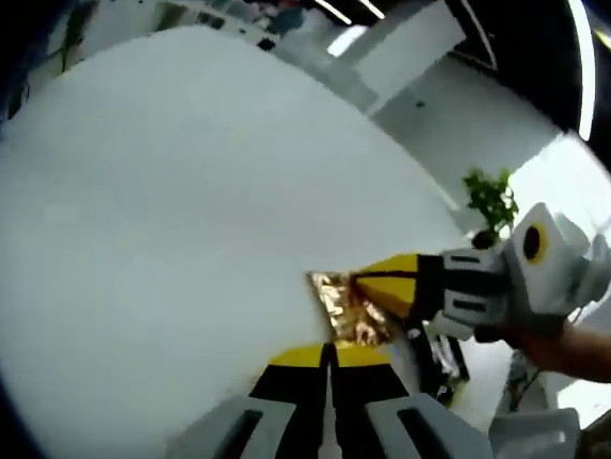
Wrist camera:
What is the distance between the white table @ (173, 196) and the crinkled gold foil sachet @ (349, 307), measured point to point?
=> It comes to 5.4 in.
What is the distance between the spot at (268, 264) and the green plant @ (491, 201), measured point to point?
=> It comes to 42.2 in.
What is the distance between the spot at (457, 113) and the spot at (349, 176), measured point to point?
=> It comes to 115.8 in.
